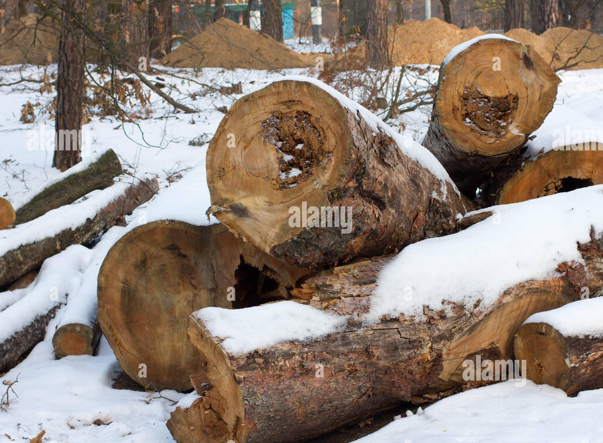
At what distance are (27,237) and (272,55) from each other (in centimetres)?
1022

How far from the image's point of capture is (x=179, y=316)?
11.1 feet

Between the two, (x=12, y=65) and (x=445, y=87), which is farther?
(x=12, y=65)

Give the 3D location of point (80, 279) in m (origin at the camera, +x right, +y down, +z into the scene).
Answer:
(-1.61, 0.43, 4.40)

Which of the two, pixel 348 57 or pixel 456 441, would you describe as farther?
pixel 348 57

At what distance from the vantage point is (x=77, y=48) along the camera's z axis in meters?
6.37

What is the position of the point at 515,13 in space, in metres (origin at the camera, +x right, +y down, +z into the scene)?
(5.04, -4.89, 14.14)

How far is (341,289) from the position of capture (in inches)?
105

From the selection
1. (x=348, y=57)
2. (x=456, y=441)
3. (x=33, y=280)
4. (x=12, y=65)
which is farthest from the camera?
(x=12, y=65)

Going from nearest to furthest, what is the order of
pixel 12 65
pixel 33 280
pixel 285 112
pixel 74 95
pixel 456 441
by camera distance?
pixel 456 441
pixel 285 112
pixel 33 280
pixel 74 95
pixel 12 65

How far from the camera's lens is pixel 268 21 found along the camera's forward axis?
16184mm

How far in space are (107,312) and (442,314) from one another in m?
1.85

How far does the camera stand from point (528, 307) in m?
2.80

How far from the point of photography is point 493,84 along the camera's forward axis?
3483 millimetres

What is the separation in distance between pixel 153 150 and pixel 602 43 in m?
9.22

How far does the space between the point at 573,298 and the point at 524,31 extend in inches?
413

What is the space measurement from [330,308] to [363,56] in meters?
7.57

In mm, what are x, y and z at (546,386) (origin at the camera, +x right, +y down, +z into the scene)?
(1113, 747, 2655)

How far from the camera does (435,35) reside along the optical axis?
41.1 feet

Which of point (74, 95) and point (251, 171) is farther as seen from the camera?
point (74, 95)

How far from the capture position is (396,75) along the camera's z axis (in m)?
10.6

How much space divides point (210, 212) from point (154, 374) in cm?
119

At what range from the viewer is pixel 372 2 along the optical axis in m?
11.5
